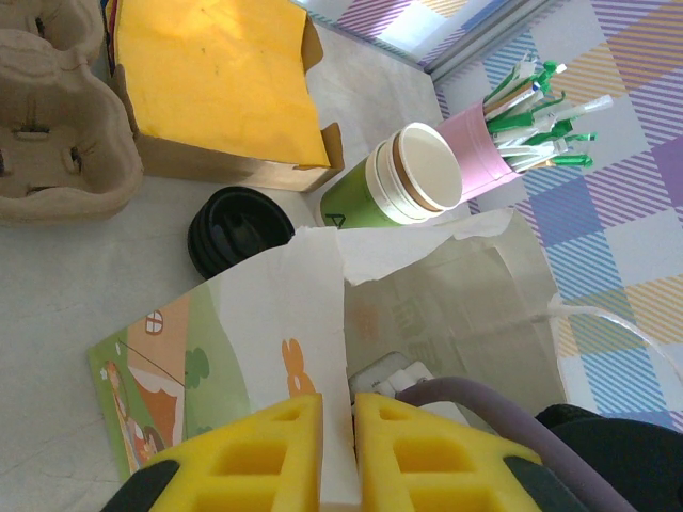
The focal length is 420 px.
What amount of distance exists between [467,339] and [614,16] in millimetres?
644

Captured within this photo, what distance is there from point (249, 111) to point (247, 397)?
1.077 feet

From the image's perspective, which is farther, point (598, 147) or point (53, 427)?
point (598, 147)

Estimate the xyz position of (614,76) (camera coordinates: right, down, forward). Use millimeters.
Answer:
(406, -264, 604)

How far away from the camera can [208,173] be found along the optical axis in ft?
1.225

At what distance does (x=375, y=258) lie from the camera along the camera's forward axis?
13.8cm

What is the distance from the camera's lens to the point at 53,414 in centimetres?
26.7

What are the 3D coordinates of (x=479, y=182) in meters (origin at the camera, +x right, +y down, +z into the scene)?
(0.171, -0.089, 0.497)

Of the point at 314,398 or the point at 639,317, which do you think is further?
the point at 639,317

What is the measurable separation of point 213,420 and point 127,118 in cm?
23.4

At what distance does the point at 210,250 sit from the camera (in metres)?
0.331

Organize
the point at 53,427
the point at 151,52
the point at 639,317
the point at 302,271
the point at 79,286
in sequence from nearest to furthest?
the point at 302,271 < the point at 53,427 < the point at 79,286 < the point at 151,52 < the point at 639,317

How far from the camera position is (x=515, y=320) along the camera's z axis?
0.659ft

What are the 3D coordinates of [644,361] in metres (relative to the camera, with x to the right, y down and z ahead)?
(0.436, 0.147, 0.586)

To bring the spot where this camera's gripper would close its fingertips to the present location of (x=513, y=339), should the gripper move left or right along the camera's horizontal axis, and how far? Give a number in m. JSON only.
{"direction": "right", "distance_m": 0.085}

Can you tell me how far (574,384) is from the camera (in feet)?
2.136

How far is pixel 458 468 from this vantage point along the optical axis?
0.067 meters

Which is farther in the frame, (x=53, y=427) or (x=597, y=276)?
(x=597, y=276)

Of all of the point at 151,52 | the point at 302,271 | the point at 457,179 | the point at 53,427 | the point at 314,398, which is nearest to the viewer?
the point at 314,398

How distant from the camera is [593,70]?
622 mm

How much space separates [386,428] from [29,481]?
28.4 centimetres

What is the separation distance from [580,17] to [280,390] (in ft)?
2.484

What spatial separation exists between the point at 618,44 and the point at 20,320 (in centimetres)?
77.8

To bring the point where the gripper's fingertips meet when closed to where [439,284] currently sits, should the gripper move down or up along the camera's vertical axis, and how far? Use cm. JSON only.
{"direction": "up", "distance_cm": 2.1}

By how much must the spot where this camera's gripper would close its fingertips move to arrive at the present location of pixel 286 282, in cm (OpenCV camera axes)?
(-1.5, -2.8, 3.3)

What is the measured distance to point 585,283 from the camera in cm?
63.8

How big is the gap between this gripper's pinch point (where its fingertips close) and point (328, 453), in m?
0.016
